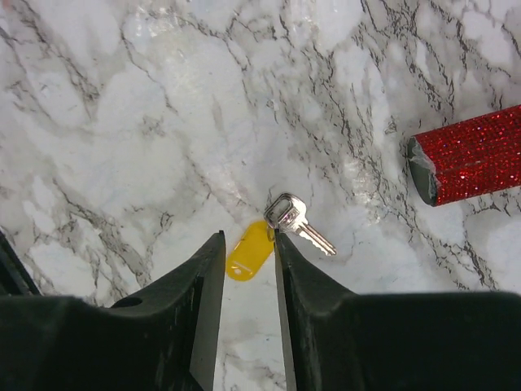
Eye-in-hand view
How far is the red glitter cylinder from the fingertips along the camera's axes (x right, y up, z backward)? Express x, y, z in inches as the signed offset from the fingertips to it.
(4.0, 1.5, 0.1)
Using the camera's axis convention (x right, y up, z backward), give the vector in inches that goes from the gripper's fingertips to the yellow key.
(0.0, -0.5, -2.4)
